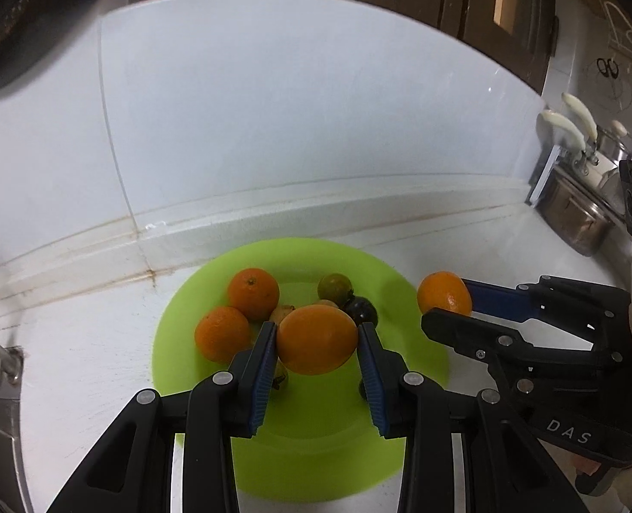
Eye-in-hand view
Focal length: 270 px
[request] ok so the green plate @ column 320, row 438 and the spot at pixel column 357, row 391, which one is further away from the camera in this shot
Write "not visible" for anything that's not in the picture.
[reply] The spot at pixel column 357, row 391.
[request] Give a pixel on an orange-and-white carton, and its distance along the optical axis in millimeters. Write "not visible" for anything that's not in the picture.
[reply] not visible
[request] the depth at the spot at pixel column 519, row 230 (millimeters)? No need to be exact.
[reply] 370 millimetres.
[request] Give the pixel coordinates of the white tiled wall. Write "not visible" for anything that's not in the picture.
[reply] column 277, row 121
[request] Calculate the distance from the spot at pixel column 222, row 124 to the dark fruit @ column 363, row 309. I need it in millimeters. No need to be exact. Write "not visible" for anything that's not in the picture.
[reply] 182 millimetres.
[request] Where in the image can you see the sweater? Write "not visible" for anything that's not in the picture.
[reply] not visible
